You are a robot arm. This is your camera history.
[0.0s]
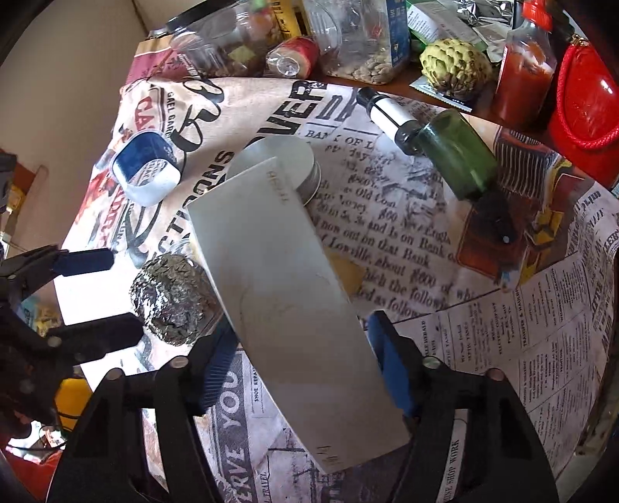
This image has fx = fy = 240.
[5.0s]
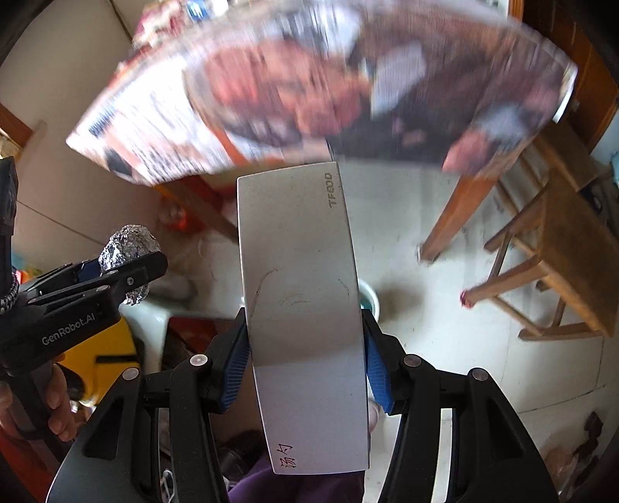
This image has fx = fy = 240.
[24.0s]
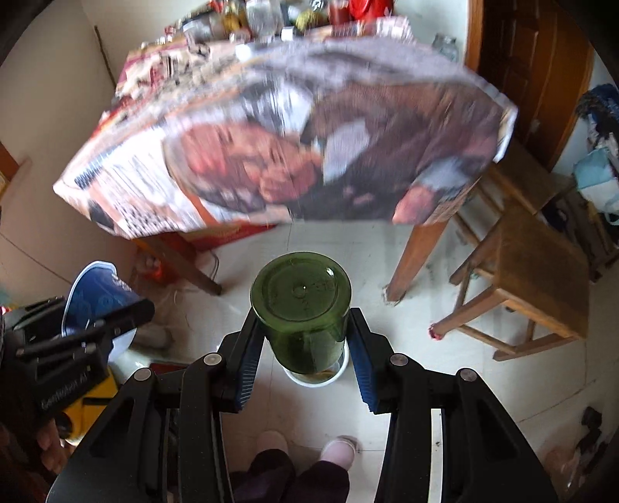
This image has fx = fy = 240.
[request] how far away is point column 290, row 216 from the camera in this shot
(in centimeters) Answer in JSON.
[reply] {"estimate_cm": 34.5}
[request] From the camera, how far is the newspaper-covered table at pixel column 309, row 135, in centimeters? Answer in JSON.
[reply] {"estimate_cm": 21.6}
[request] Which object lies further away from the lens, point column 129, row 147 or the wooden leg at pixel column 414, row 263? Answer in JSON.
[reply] {"estimate": "wooden leg at pixel column 414, row 263"}
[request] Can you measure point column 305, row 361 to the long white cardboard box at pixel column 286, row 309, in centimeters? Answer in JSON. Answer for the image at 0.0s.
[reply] {"estimate_cm": 2.2}
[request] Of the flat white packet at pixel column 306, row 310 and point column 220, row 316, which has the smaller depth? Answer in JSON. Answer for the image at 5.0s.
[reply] {"estimate": "flat white packet at pixel column 306, row 310"}
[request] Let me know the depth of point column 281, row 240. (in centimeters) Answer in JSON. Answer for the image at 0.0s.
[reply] {"estimate_cm": 9.2}
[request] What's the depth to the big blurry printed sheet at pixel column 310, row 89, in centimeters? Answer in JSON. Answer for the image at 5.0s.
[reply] {"estimate_cm": 18.9}
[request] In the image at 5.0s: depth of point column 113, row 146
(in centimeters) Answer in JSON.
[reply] {"estimate_cm": 28.6}
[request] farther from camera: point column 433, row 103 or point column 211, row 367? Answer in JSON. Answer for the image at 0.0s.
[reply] {"estimate": "point column 433, row 103"}
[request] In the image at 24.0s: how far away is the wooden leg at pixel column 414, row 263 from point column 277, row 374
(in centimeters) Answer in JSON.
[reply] {"estimate_cm": 56.6}
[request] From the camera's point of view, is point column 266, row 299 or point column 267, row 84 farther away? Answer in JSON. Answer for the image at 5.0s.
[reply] {"estimate": "point column 267, row 84"}
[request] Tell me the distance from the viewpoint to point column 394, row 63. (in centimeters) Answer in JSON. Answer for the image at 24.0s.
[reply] {"estimate_cm": 20.1}
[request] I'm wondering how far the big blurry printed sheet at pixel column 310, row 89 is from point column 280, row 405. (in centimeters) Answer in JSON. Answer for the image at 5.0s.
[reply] {"estimate_cm": 24.9}
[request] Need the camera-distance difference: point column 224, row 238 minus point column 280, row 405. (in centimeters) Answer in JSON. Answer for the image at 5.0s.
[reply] {"estimate_cm": 84.4}
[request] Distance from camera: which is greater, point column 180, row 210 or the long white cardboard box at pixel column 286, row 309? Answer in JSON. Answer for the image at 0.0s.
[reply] {"estimate": "point column 180, row 210"}
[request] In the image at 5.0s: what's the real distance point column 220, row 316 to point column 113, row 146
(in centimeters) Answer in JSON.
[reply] {"estimate_cm": 70.3}
